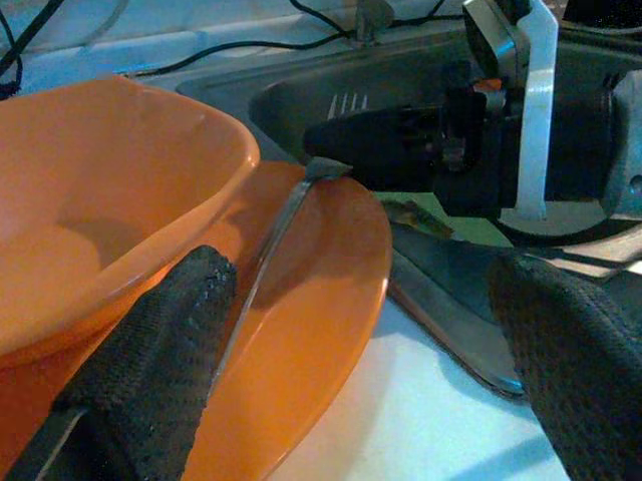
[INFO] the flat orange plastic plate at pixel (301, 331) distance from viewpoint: 16 cm
